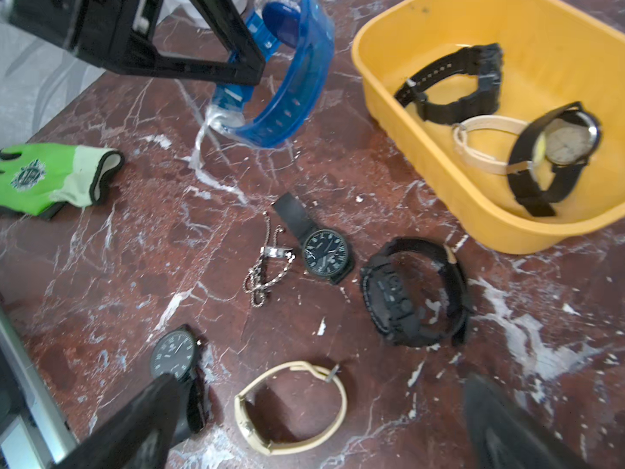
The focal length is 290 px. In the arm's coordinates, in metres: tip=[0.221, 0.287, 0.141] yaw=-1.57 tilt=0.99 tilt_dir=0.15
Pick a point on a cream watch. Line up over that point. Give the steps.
Cream watch: pixel (264, 446)
Spot straight below the gripper: (360, 393)
Offset right in the picture: about -0.061 m
Offset up in the picture: about -0.028 m
Picture right, in the arm's axes = (cos(yaw), sin(yaw)) = (cos(-1.57), sin(-1.57)) = (0.001, -1.000)
Picture up, in the arm's axes = (-sin(yaw), cos(yaw)) = (1.000, 0.001)
Move = offset right * picture right + offset up * picture up = -0.061 * (0.001, -1.000) + (-0.028) * (1.000, 0.001) = (-0.028, 0.061) m
Goal = tip + move = (0.221, 0.287) + (-0.028, 0.061) = (0.193, 0.348) m
Length of the move = sqrt((-0.028)^2 + 0.061^2) = 0.067 m
Lined up before the move (within 0.02 m)? 0.067 >= 0.02, so no
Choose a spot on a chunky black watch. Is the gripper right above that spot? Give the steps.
Chunky black watch: pixel (462, 60)
Spot straight below the gripper: (360, 393)
Offset right in the picture: about 0.121 m
Offset up in the picture: about 0.272 m
Picture right, in the arm's axes = (cos(yaw), sin(yaw)) = (cos(-1.57), sin(-1.57)) = (0.001, -1.000)
Picture up, in the arm's axes = (-sin(yaw), cos(yaw)) = (1.000, 0.001)
Move = offset right * picture right + offset up * picture up = 0.121 * (0.001, -1.000) + 0.272 * (1.000, 0.001) = (0.272, -0.121) m
Goal = tip + move = (0.221, 0.287) + (0.272, -0.121) = (0.493, 0.166) m
Length of the move = sqrt(0.272^2 + (-0.121)^2) = 0.298 m
Lined up (within 0.02 m)? 0.298 >= 0.02, so no
